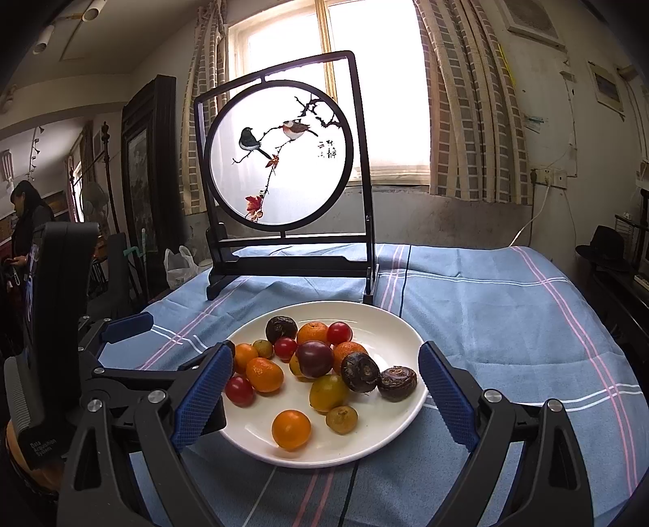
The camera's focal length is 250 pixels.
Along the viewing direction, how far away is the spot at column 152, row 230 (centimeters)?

134.9

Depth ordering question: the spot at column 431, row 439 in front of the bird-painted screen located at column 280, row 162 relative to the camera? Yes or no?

yes

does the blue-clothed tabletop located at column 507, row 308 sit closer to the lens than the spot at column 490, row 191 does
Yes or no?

yes

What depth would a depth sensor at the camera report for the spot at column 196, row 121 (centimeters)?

40.8

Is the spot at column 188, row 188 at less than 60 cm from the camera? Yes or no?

no

